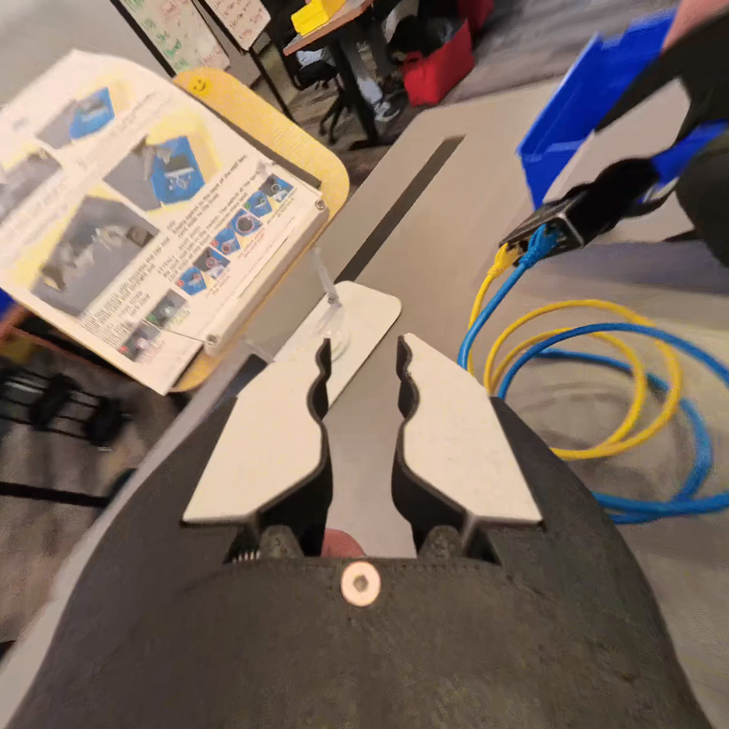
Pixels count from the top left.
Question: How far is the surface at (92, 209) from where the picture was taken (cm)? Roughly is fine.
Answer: That's 33 cm.

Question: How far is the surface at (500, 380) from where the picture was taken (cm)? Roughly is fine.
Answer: The depth is 34 cm.

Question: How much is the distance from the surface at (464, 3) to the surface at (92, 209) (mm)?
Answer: roughly 3582 mm

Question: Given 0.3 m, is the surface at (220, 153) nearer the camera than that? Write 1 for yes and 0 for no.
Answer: 0

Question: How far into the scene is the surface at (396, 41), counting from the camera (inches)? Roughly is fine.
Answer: Approximately 84 in.

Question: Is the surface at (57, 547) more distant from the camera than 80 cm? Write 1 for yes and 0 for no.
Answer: 1

